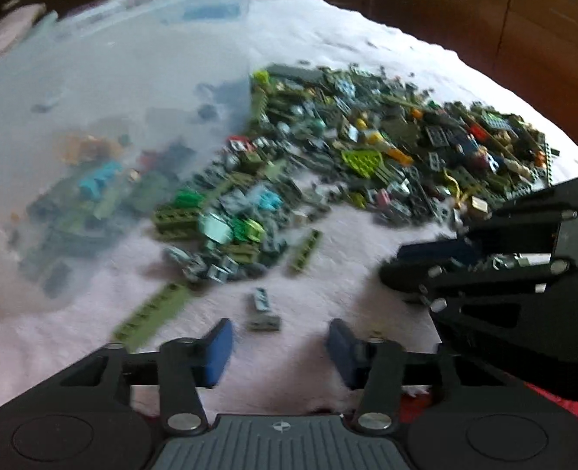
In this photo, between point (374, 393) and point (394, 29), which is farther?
point (394, 29)

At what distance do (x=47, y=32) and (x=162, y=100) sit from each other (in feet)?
5.41

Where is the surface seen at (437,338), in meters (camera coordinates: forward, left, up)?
(0.162, -0.084, -0.057)

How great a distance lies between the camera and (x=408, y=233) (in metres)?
0.21

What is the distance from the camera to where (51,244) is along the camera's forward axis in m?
0.17

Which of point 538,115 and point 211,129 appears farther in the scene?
point 538,115

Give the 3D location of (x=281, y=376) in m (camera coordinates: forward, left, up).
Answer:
(0.149, 0.004, -0.070)

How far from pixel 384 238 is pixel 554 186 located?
11.8 centimetres

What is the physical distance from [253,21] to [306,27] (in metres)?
0.18

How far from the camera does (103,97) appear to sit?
138 millimetres

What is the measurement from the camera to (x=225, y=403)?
0.14 metres

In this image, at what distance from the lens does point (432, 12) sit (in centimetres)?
127.4

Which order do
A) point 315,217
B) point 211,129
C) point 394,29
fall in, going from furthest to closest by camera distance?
point 394,29, point 211,129, point 315,217

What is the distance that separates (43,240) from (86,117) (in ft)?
0.31

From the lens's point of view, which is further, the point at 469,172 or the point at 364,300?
the point at 469,172

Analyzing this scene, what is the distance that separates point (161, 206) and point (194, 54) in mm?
110

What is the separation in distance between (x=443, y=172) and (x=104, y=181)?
25.4cm

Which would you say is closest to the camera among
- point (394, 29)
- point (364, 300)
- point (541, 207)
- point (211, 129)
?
point (541, 207)

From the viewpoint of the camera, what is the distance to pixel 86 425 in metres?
0.05

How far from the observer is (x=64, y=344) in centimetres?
15.0

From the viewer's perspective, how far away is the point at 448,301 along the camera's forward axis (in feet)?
0.40

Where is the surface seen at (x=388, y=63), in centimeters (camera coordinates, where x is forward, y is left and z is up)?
(46.3, -16.4, 28.4)

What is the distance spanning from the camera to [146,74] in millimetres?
158
